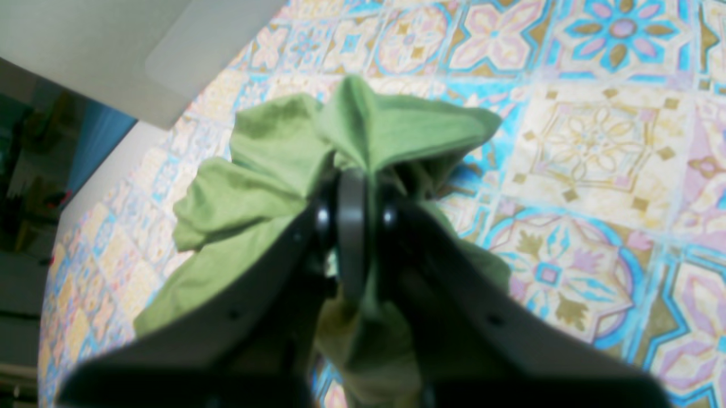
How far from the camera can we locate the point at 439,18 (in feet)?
0.994

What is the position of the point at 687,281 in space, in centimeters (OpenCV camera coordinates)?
(16.7, 4.0, 15.7)

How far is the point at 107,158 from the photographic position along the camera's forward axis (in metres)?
0.763

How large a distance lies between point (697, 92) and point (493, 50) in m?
0.134

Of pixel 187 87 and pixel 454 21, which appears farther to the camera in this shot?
pixel 187 87

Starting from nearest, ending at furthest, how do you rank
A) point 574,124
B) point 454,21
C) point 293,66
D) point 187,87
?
point 574,124, point 454,21, point 293,66, point 187,87

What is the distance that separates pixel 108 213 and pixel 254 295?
2.573 ft

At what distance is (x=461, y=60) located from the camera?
0.272m

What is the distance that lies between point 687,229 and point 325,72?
35.5cm

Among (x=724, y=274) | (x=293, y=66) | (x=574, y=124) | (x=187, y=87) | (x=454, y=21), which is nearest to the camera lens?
(x=724, y=274)

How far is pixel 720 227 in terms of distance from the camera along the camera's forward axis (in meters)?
0.156

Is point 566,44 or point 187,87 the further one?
point 187,87

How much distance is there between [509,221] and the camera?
21.2 cm

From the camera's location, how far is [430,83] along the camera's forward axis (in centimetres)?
28.4

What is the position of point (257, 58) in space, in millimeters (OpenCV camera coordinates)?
(-165, -227, 481)

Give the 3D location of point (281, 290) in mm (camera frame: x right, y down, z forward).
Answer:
(-17, 18, 66)

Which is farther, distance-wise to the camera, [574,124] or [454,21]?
[454,21]

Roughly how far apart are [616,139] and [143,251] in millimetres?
624

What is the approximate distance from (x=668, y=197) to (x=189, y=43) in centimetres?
59.7

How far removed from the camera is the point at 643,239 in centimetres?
17.1

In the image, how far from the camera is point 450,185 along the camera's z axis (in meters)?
0.243

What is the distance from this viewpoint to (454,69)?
0.274 metres

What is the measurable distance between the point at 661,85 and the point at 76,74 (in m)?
0.702
